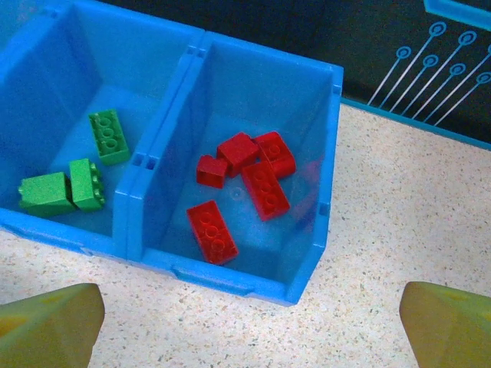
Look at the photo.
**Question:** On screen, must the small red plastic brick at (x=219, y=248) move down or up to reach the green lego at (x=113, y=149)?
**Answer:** up

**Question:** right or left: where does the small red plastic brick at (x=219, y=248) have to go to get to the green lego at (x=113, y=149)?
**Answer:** left

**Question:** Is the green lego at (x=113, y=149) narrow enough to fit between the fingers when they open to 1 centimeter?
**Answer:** Nope

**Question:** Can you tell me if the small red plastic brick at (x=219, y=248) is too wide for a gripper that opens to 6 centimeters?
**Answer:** Nope

